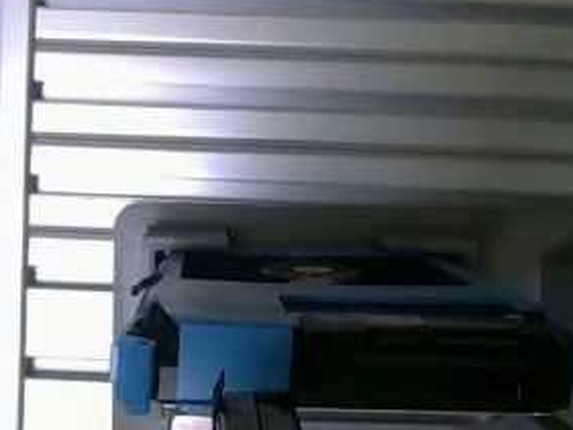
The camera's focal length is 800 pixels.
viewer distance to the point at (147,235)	13 in
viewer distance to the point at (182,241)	12 in
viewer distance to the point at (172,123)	13 in
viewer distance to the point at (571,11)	14 in
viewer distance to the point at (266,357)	7 in
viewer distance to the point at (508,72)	14 in
